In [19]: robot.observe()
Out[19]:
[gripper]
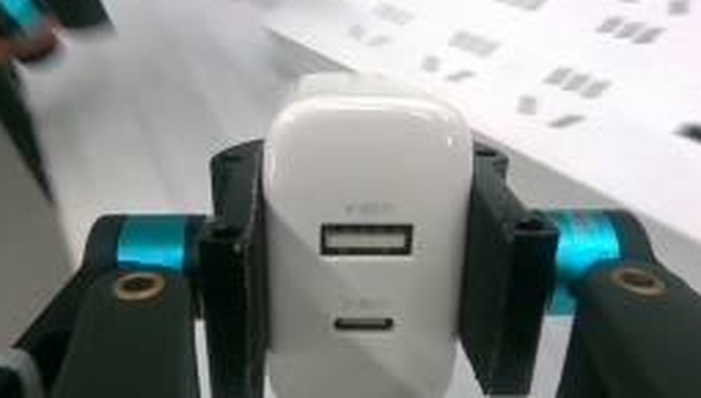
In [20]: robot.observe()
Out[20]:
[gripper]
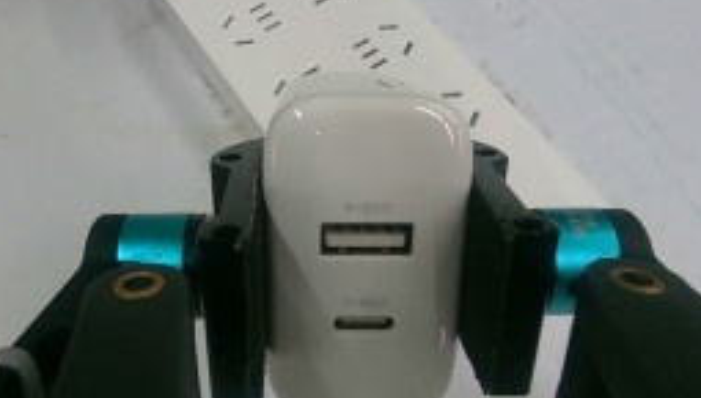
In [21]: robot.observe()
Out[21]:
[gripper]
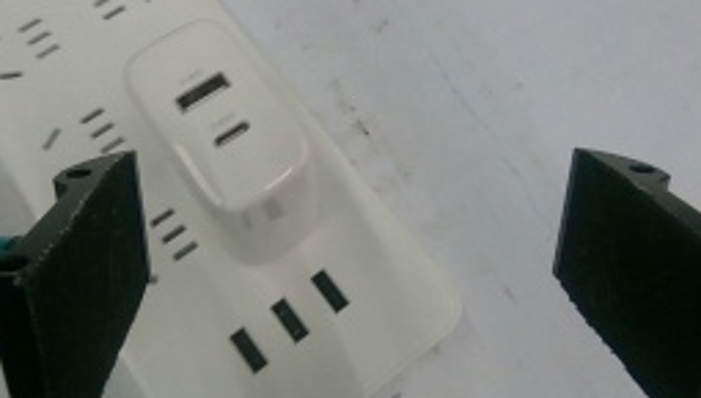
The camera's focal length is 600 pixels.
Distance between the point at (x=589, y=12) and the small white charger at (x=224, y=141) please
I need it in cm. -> Going straight from the point at (x=589, y=12) to the small white charger at (x=224, y=141) covers 17.8 centimeters.
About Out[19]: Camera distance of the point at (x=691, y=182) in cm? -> The point at (x=691, y=182) sits 15.8 centimeters from the camera.
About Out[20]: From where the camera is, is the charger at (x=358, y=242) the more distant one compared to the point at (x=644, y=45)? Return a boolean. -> false
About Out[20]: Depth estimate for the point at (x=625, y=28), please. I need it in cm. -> Looking through the camera, the point at (x=625, y=28) is about 29.5 centimeters away.
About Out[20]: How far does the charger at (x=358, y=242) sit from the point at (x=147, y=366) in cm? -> The straight-line distance between the point at (x=147, y=366) and the charger at (x=358, y=242) is 4.7 centimeters.
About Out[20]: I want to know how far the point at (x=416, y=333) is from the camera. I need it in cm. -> The z-distance from the camera to the point at (x=416, y=333) is 10.4 centimeters.
